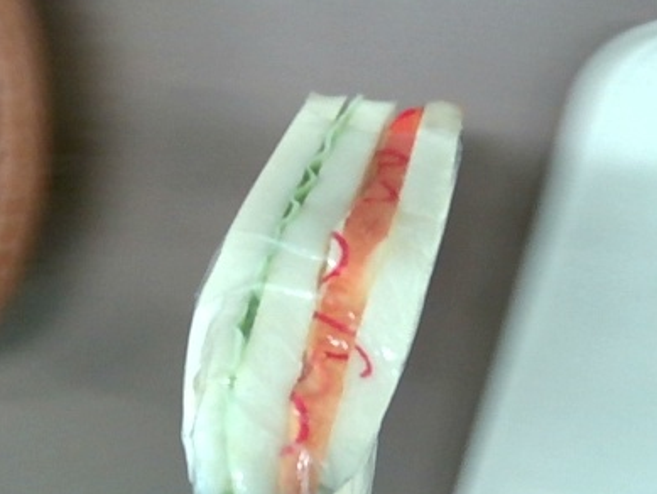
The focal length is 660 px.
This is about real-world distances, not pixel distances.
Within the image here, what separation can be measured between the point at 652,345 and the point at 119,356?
0.247 m

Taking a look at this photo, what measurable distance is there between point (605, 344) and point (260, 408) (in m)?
0.211

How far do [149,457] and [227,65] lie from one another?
0.203 m

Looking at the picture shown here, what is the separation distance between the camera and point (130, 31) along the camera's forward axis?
10.74 inches

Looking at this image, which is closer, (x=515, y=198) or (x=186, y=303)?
(x=515, y=198)

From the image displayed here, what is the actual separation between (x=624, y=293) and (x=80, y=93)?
24.7 centimetres

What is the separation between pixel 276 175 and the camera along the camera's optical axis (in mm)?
159

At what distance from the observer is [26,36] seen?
0.770 feet

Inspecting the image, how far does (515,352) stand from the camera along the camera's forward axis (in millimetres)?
290

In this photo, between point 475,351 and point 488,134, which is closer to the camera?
point 488,134

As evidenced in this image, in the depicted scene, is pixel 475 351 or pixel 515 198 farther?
pixel 475 351

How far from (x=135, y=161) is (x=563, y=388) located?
216 millimetres

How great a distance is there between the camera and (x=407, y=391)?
30.6 centimetres

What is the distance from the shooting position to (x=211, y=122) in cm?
28.0

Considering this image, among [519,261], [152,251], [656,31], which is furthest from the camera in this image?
[152,251]

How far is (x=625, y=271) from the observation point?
0.273 metres

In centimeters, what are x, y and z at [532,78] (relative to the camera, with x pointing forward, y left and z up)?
(25.8, -8.0, 6.5)

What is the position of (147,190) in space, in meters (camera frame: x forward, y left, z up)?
(0.292, 0.080, 0.025)

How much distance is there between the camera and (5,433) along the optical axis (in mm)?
345

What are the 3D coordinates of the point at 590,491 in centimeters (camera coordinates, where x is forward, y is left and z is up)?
(30.6, -12.5, -11.6)

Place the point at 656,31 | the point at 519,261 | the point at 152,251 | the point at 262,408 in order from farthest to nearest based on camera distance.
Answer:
the point at 152,251 > the point at 519,261 > the point at 656,31 > the point at 262,408

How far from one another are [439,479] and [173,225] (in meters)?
0.177

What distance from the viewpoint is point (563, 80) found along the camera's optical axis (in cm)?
25.6
